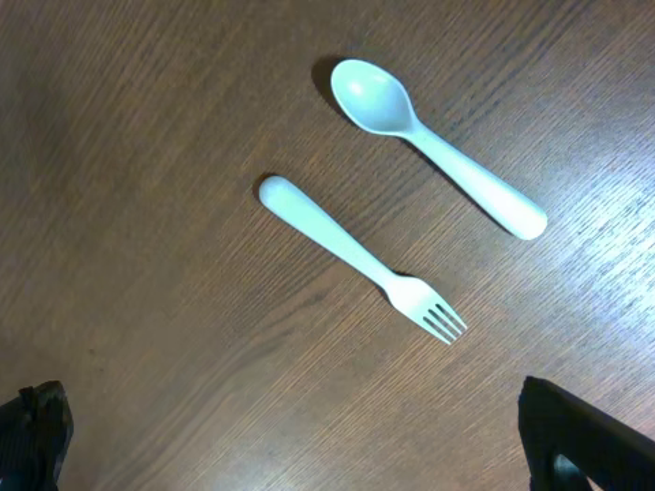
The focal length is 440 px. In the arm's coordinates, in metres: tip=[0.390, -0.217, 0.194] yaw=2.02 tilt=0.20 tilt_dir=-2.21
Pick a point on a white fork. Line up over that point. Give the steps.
White fork: pixel (412, 295)
Spot straight below the gripper: (313, 223)
Offset right in the picture: about 0.066 m
Offset up in the picture: about -0.046 m
Picture right, in the arm's axes = (cos(yaw), sin(yaw)) = (cos(2.02), sin(2.02)) = (-0.434, 0.901)
Picture up, in the arm's axes = (-sin(yaw), cos(yaw)) = (-0.901, -0.434)
Move = offset right * picture right + offset up * picture up = 0.066 * (-0.434, 0.901) + (-0.046) * (-0.901, -0.434) = (0.013, 0.079) m
Target = tip + move = (0.390, -0.217) + (0.013, 0.079) = (0.403, -0.138) m
Distance to move = sqrt(0.013^2 + 0.079^2) = 0.080 m
Lined up before moving (within 0.02 m)? 0.080 >= 0.02, so no
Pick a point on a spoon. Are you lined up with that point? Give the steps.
Spoon: pixel (370, 93)
Spot straight below the gripper: (313, 223)
Offset right in the picture: about 0.032 m
Offset up in the picture: about 0.079 m
Picture right, in the arm's axes = (cos(yaw), sin(yaw)) = (cos(2.02), sin(2.02)) = (-0.434, 0.901)
Picture up, in the arm's axes = (-sin(yaw), cos(yaw)) = (-0.901, -0.434)
Move = offset right * picture right + offset up * picture up = 0.032 * (-0.434, 0.901) + 0.079 * (-0.901, -0.434) = (-0.085, -0.005) m
Target = tip + move = (0.390, -0.217) + (-0.085, -0.005) = (0.305, -0.222) m
Distance to move = sqrt((-0.085)^2 + (-0.005)^2) = 0.085 m
Lined up (within 0.02 m)? 0.085 >= 0.02, so no
